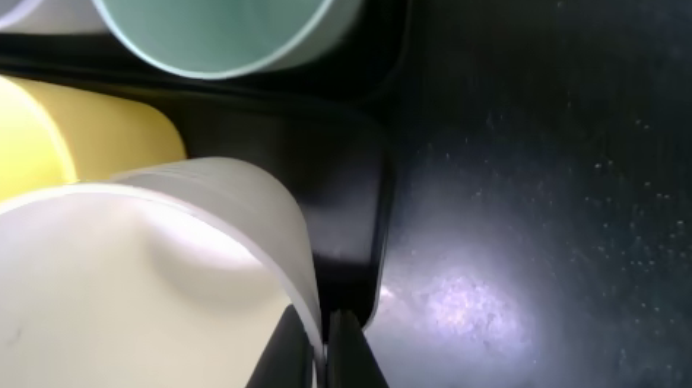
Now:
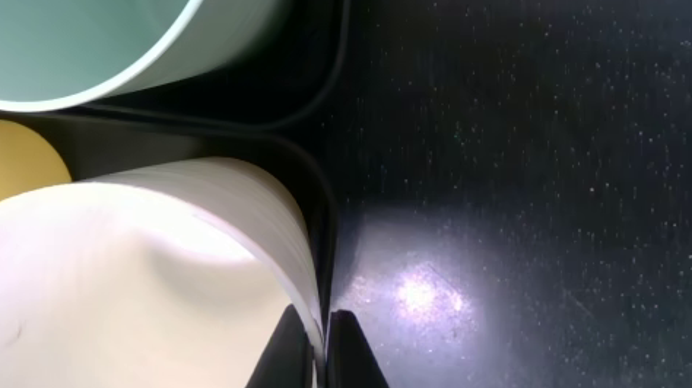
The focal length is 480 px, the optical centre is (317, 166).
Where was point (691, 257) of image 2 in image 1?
[680, 222]
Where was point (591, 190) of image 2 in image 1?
[597, 166]
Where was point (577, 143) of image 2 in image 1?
[586, 129]
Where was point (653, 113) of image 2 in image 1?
[648, 105]
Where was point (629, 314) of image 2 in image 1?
[629, 269]
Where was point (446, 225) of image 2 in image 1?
[478, 192]
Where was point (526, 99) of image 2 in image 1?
[545, 93]
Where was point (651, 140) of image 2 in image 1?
[647, 127]
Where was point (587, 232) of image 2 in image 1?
[594, 201]
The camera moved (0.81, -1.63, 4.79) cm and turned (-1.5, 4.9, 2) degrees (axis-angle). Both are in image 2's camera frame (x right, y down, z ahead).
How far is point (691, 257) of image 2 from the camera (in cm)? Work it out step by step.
Match in image 1: (680, 222)
Lens distortion: small
Without the rotation = (680, 222) rotated by (1.5, -4.9, -2) degrees = (620, 195)
Disparity in x = 620 − 691 = -71 px
Pixels from centre = 620 − 317 = 303 px
Depth = (focal length × move right − pixels from centre × move ahead) ÷ disparity = (480 × 0.81 − 303 × 4.79) ÷ (-71) = (388.8 − 1451.37) ÷ (-71) = -1062.57 ÷ (-71) = 15.0 cm
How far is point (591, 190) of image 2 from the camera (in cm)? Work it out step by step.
Match in image 1: (597, 166)
Lens distortion: small
Without the rotation = (597, 166) rotated by (1.5, -4.9, -2) degrees = (544, 145)
Disparity in x = 544 − 591 = -47 px
Pixels from centre = 544 − 317 = 227 px
Depth = (focal length × move right − pixels from centre × move ahead) ÷ disparity = (480 × 0.81 − 227 × 4.79) ÷ (-47) = (388.8 − 1087.33) ÷ (-47) = -698.53 ÷ (-47) = 14.9 cm
